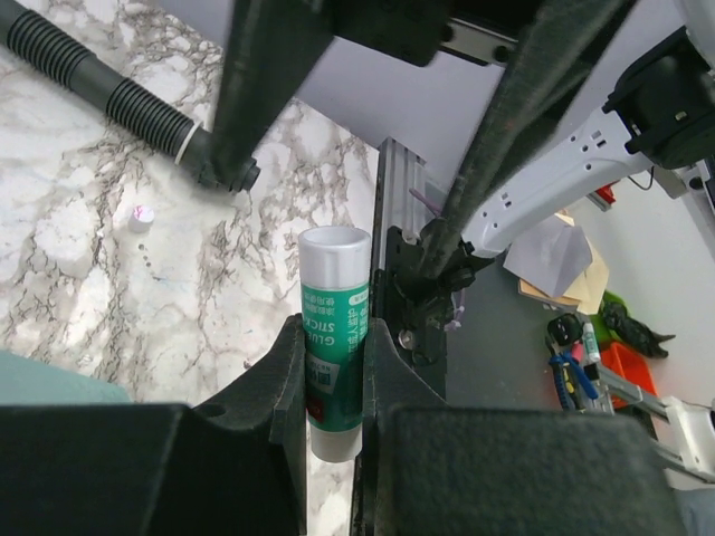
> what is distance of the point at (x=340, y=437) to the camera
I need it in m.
0.136 m.
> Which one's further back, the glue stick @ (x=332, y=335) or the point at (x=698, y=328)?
The point at (x=698, y=328).
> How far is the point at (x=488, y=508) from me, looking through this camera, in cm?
2.9 cm.
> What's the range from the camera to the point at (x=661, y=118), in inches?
14.8 in.
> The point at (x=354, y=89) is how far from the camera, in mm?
722 mm.
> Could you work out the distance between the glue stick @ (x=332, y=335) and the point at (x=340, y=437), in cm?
3.7 cm.
